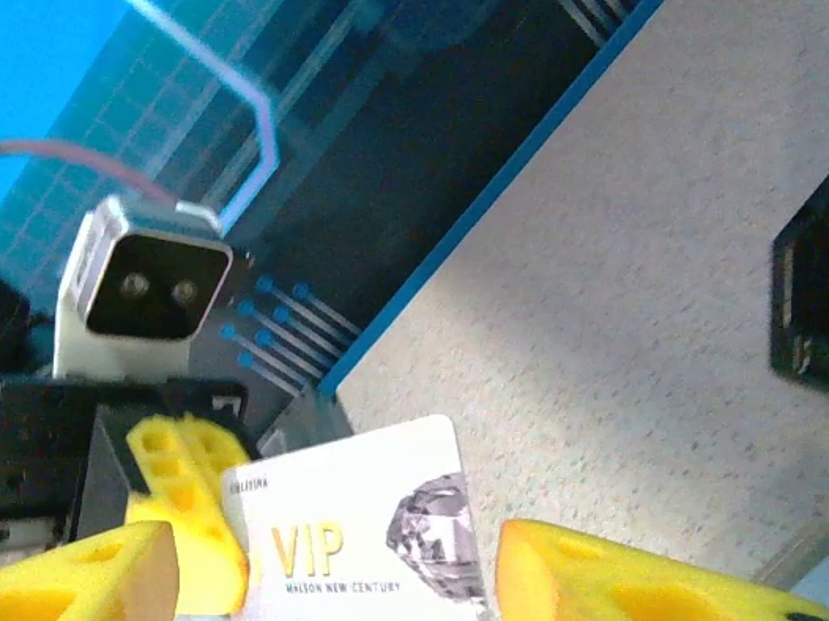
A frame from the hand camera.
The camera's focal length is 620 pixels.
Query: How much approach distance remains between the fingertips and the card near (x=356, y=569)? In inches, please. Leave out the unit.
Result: 1.1
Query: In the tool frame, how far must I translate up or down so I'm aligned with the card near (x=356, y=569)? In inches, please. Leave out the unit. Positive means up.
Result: -1.4
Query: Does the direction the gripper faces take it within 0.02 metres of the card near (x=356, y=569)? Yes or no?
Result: no
